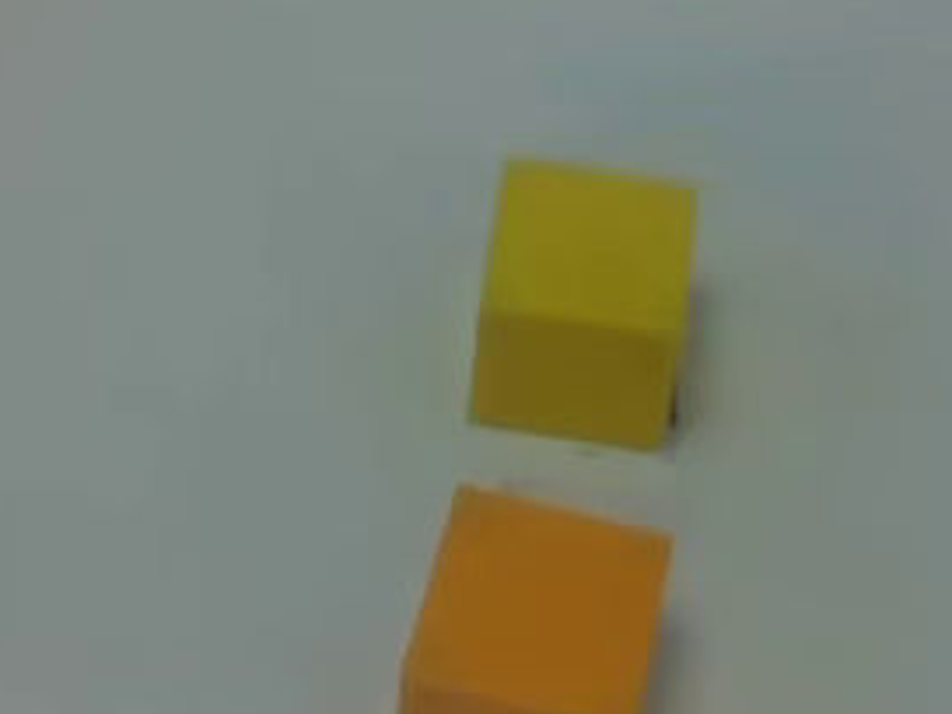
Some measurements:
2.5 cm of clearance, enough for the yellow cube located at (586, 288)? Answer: No.
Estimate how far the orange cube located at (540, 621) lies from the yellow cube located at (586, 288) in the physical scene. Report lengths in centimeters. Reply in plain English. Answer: The segment joining the yellow cube located at (586, 288) and the orange cube located at (540, 621) has a length of 7.4 cm.
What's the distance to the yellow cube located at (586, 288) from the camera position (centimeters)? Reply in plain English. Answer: The estimated depth of the yellow cube located at (586, 288) from the camera is 41.2 cm.
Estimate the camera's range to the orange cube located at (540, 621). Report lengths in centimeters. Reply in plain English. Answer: The distance from the camera to the orange cube located at (540, 621) comes out to 36.9 cm.
